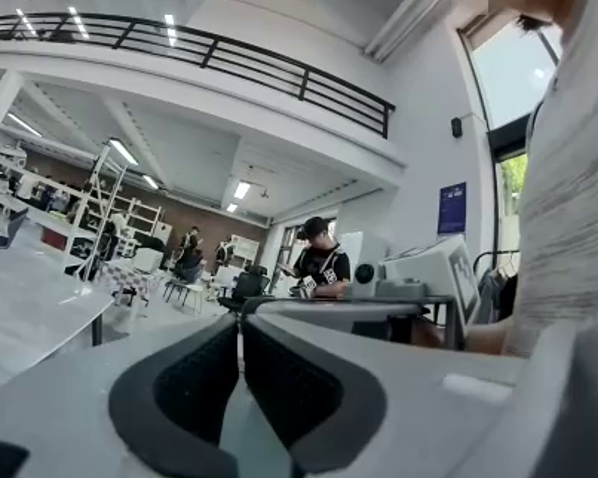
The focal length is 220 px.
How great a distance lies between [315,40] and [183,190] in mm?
4640

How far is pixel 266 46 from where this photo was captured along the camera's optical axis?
98.73 inches

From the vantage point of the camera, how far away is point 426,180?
2448 mm

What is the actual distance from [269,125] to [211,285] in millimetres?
4246

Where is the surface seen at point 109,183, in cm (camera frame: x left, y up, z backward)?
(480.9, 132.8, -428.4)

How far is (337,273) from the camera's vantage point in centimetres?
178.5

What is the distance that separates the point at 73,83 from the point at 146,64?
1.04 metres

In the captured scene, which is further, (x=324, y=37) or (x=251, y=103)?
(x=324, y=37)

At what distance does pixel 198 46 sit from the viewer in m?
2.06

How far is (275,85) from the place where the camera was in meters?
2.46

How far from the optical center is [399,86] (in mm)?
3013

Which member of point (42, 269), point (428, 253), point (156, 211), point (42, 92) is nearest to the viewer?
point (428, 253)

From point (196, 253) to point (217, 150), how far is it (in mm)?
2720

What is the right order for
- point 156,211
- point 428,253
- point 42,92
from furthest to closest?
point 156,211 → point 42,92 → point 428,253

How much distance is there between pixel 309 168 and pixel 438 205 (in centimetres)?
196.0

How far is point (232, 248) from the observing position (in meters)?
5.33

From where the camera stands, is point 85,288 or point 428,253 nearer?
point 428,253

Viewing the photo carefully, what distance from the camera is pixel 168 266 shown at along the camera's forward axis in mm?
4855

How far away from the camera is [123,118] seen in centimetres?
239.3

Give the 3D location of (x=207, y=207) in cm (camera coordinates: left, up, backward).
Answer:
(225.4, 76.8, -517.1)

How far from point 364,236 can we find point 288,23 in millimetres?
3498

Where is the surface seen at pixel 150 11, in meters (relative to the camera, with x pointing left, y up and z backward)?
(3.155, 5.378, -2.839)
